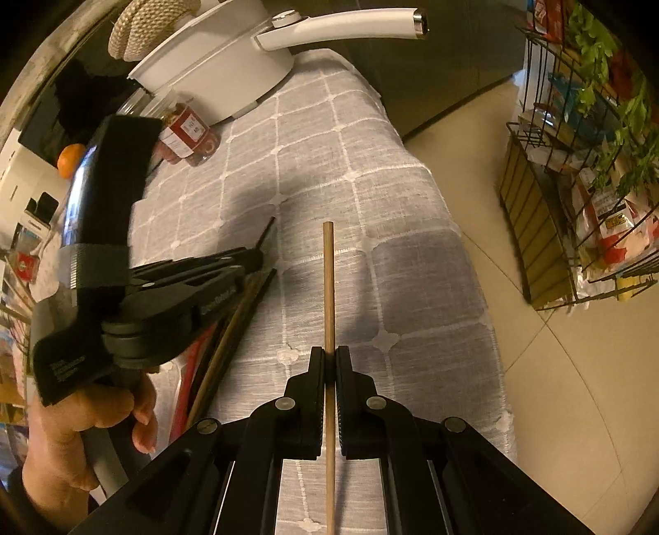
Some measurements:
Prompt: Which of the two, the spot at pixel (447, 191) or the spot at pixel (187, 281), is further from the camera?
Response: the spot at pixel (447, 191)

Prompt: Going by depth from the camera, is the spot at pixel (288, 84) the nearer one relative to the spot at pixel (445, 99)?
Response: yes

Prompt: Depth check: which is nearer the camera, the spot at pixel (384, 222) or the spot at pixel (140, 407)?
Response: the spot at pixel (140, 407)

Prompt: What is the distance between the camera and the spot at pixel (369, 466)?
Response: about 13.5 centimetres

